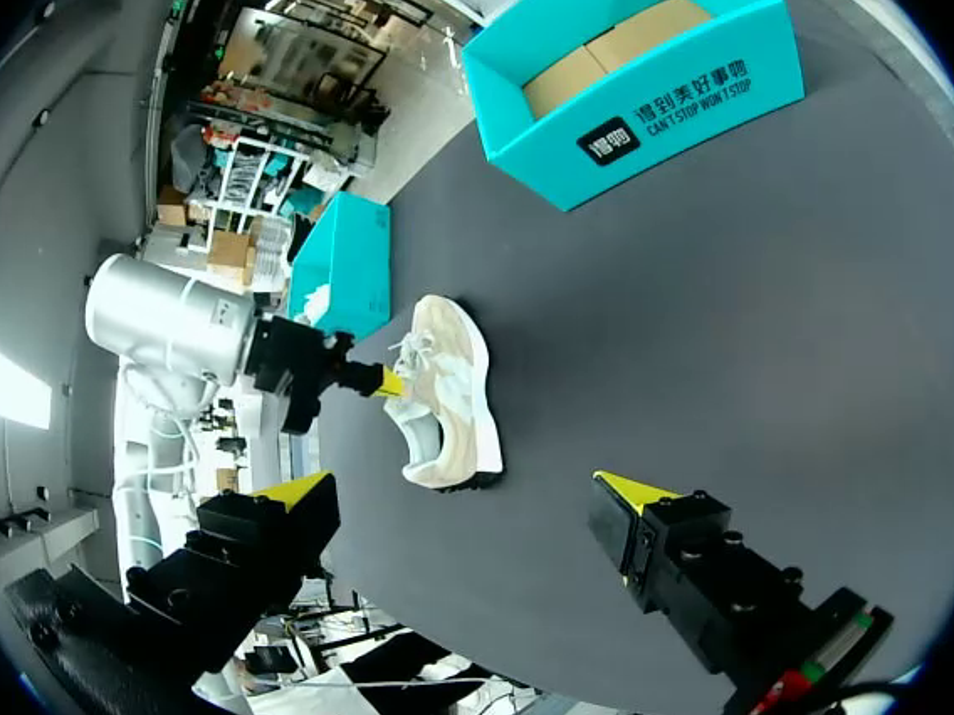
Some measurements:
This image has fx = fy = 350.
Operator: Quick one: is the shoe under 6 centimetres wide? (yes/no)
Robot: no
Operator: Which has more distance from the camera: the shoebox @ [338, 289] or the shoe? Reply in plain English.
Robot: Seen from the camera, of the shoe and the shoebox @ [338, 289] the further one is the shoebox.
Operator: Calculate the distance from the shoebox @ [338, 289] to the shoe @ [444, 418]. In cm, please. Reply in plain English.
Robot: A string stretched from the shoebox @ [338, 289] to the shoe @ [444, 418] would measure 37.3 centimetres.
